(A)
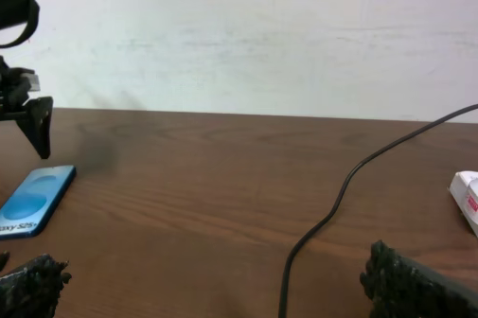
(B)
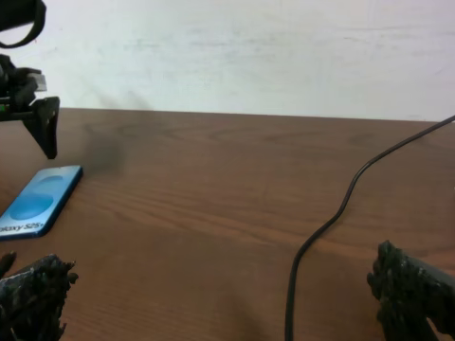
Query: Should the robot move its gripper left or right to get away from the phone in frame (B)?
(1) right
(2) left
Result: (1) right
